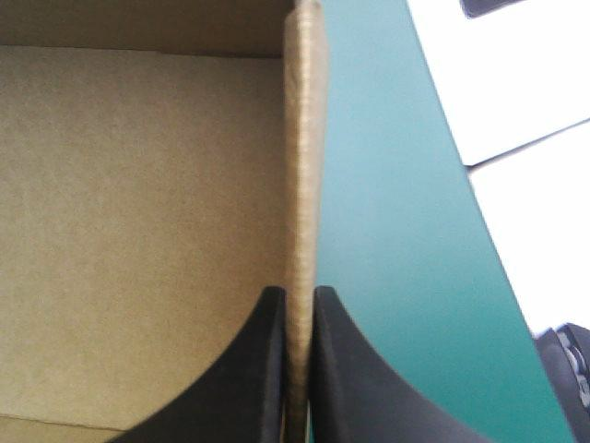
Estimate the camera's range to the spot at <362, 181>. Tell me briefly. Estimated at 28.5 cm.
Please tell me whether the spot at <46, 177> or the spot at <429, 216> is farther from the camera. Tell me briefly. That would be the spot at <429, 216>.
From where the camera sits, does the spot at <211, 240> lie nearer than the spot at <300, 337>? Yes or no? no
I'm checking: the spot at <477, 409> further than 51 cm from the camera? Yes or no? no
